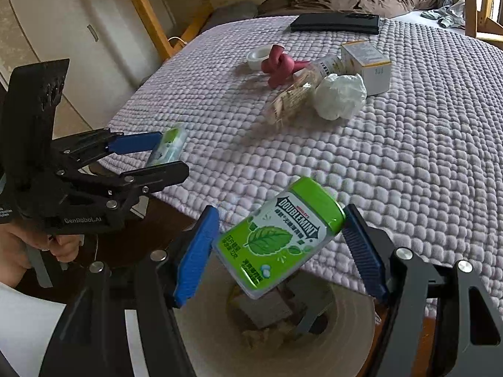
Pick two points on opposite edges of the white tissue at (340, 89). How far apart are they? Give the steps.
True size ≈ 3.8 cm
Edge pixels: (340, 75), (340, 117)
Size in pixels = 117 - 75 = 42 px
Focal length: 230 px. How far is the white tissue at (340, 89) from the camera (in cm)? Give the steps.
Depth = focal length × true size / size in pixels = 230 × 3.8 / 42 = 20.8 cm
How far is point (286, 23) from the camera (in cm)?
39.7
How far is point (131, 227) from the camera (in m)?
1.100
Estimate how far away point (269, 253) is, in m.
0.086
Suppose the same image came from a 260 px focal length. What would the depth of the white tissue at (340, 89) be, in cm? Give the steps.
Depth = focal length × true size / size in pixels = 260 × 3.8 / 42 = 23.5 cm
